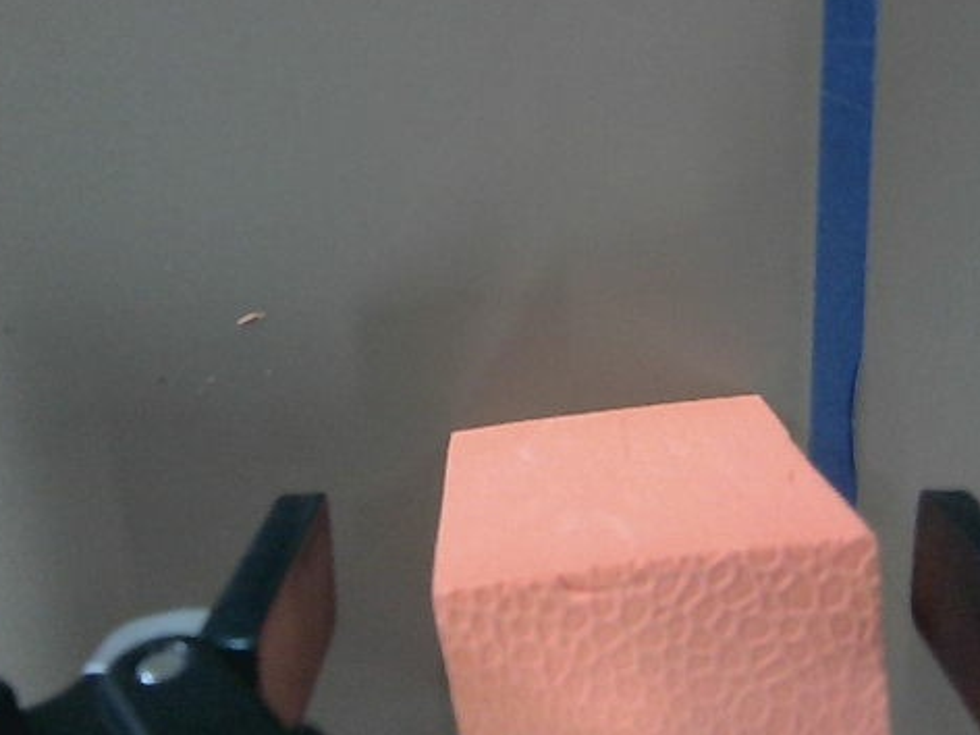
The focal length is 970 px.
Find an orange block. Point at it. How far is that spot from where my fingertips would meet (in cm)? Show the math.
Where the fingertips would meet: at (620, 519), depth ≈ 15.9 cm
Orange block: at (655, 586), depth ≈ 12.5 cm
Ahead = object depth − fingertip depth = 12.5 − 15.9 = -3.4 cm
Right of the fingertips ≈ 0.2 cm
Down from the fingertips ≈ 0.0 cm
Distance = √(ahead² + right² + down²) = √((-3.4)² + 0.2² + 0.0²) = 3.4 cm
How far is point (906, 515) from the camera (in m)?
0.19
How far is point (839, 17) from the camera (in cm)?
17.4
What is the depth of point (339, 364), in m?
0.18
